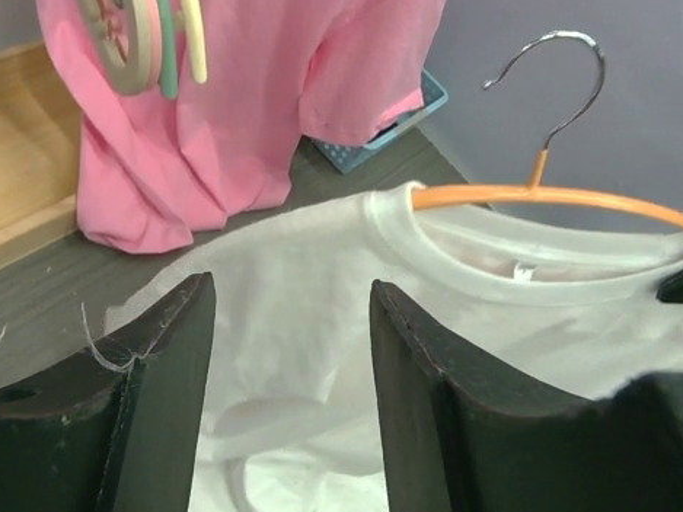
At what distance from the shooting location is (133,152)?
2.095ft

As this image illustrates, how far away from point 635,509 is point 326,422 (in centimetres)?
45.8

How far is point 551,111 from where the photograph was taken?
2.756ft

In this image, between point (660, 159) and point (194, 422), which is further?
point (660, 159)

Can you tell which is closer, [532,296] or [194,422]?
[194,422]

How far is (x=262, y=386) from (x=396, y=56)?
34.2 centimetres

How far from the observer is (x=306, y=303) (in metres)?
0.349

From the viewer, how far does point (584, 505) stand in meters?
0.048

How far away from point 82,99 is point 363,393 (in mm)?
442

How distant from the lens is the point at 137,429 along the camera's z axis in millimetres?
78

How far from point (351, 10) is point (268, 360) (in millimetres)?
349

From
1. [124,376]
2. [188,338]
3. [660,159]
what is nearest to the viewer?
[124,376]

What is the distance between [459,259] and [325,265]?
0.075 metres

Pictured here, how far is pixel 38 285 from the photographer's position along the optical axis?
0.602m

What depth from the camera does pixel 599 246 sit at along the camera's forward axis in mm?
334

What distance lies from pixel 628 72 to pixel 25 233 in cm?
75.4

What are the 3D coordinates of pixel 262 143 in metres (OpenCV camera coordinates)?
(-0.103, -0.148, 0.735)

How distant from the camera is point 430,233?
0.311m

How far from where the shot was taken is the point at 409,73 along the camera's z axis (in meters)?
0.596

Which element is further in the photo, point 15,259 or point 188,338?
point 15,259

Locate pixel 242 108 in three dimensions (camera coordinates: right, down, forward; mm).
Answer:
(-123, -183, 691)

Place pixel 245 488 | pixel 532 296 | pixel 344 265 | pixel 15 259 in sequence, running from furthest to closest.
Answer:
pixel 15 259 → pixel 245 488 → pixel 532 296 → pixel 344 265

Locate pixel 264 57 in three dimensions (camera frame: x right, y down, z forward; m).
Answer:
(-0.087, -0.224, 0.626)
